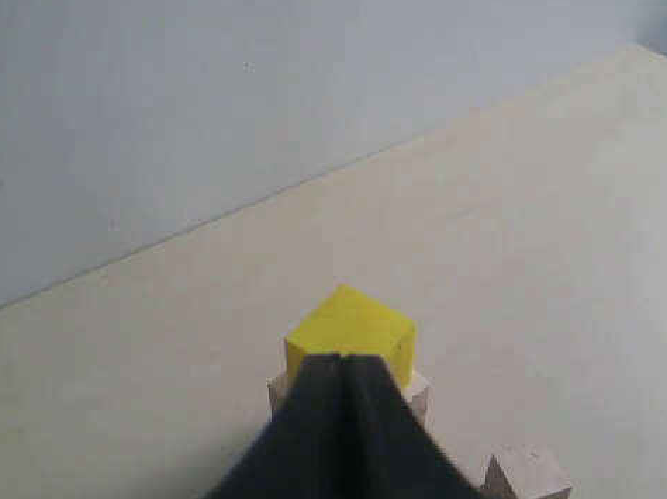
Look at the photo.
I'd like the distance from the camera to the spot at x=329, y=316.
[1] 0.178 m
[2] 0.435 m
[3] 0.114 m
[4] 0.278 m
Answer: [2]
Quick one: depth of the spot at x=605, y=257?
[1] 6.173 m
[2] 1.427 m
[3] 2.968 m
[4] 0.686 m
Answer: [4]
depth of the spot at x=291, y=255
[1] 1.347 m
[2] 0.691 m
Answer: [2]
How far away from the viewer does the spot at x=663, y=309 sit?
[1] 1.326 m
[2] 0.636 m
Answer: [2]
